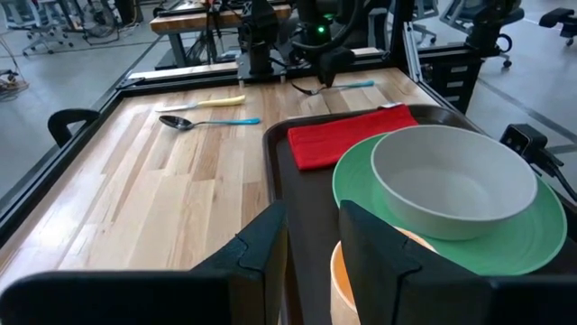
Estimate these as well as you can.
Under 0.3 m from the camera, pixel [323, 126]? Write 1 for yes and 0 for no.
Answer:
0
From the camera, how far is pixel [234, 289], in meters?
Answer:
Roughly 0.042 m
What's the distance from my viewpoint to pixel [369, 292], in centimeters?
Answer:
Roughly 7.6 cm
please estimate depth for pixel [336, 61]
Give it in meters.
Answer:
Roughly 0.558 m
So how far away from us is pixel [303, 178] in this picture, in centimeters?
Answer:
Roughly 45.1 cm
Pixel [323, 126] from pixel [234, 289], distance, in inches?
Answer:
Roughly 20.4 in
